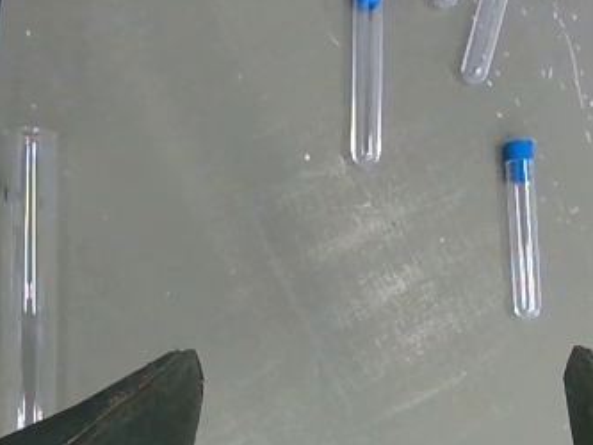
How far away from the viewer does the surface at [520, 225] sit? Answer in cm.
32.8 centimeters
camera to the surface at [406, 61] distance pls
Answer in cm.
32.1 centimeters
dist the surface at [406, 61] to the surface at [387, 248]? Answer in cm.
8.6 centimeters
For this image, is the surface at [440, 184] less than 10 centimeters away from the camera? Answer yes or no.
no
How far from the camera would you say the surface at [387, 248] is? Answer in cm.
31.2 centimeters
